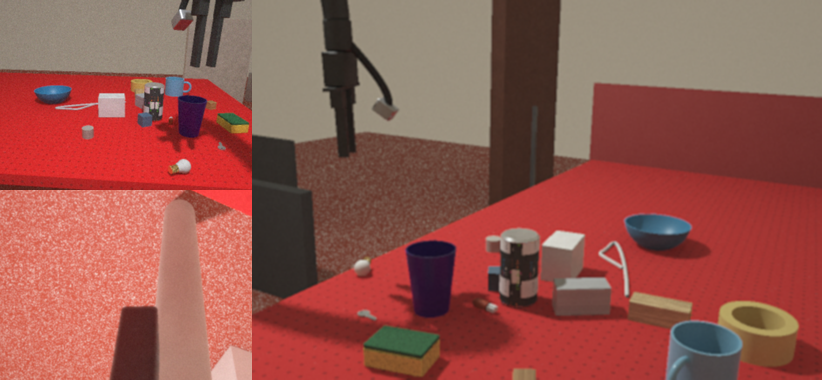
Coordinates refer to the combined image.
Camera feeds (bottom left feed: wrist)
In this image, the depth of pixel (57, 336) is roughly 1.32 m.
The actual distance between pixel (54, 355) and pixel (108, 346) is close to 0.22 m.
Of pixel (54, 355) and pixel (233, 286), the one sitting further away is pixel (54, 355).
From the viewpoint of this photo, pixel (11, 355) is 1.40 m away.
